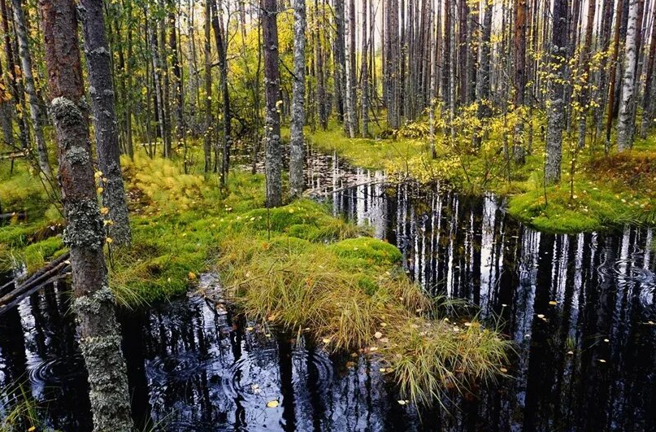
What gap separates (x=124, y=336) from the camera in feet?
19.0

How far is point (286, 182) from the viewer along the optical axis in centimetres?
1422

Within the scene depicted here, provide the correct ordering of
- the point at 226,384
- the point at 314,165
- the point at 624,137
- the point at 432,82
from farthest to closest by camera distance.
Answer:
1. the point at 432,82
2. the point at 314,165
3. the point at 624,137
4. the point at 226,384

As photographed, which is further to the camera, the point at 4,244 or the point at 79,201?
the point at 4,244

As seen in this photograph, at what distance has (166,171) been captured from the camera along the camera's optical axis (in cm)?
1143

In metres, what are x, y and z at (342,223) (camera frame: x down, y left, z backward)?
(0.16, -0.33, -9.54)

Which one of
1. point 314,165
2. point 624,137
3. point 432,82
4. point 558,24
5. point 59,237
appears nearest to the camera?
point 59,237

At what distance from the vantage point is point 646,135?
19.3 meters

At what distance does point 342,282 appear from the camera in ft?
21.2

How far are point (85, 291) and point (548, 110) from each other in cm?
1200

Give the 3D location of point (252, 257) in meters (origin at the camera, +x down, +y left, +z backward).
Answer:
(0.72, 1.31, -7.47)

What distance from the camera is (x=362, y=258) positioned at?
24.6ft

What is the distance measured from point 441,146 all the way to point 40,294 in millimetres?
14875

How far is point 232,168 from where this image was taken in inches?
589

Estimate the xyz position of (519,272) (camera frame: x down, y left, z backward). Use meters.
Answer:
(1.00, -3.40, -7.51)

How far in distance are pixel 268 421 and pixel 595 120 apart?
2007 cm

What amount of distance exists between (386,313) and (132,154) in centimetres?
1065

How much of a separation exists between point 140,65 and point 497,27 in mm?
34144

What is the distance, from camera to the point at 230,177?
42.7 feet

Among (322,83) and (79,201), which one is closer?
(79,201)

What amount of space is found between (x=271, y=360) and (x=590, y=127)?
66.4ft

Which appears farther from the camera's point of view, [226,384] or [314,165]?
[314,165]

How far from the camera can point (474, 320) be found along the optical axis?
225 inches
